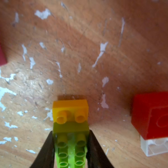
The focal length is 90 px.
1. Give the vertical distance between the gripper's pointing direction and the lime brick @ 71,151 in the hand-mounted camera view. [mm] A rough figure will do.
6 millimetres down
2. In this picture, how far from the camera is the lime brick @ 71,151 (mm)? A rough figure will do.
~88 millimetres
3. Is the red brick @ 160,114 less than 100 millimetres from the gripper's fingertips? (yes/no)
yes
4. For the yellow plate @ 70,107, what's the left/right correction for the gripper (mm)? A rough figure will do.
1 millimetre left
5. How far above or below the gripper's pointing line is the yellow plate @ 70,107 in the wrist camera image (mm)? A rough figure will do.
32 millimetres up
